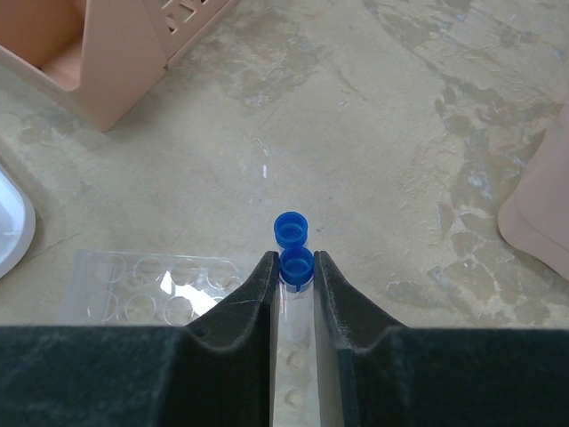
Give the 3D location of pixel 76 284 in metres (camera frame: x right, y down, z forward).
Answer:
(-0.122, 0.042, 0.230)

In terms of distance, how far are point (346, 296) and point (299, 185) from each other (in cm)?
15.6

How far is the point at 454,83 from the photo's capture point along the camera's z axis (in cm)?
27.2

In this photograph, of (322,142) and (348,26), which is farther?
(348,26)

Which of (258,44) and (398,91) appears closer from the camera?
(398,91)

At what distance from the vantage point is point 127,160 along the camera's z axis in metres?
0.259

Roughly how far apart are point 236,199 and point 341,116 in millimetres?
93

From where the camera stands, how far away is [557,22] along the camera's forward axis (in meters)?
0.290

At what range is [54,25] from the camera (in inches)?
11.17

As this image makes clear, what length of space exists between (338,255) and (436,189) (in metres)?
0.077

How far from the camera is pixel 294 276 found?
13.5 cm

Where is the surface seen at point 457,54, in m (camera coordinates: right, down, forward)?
(0.129, -0.118, 0.282)

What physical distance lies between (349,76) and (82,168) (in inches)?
7.63

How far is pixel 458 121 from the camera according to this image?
26.0 centimetres

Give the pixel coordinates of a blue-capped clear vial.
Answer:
[297,269]

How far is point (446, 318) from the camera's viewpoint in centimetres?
21.2

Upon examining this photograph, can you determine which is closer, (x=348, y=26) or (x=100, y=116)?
(x=100, y=116)

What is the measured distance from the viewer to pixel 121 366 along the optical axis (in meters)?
0.033
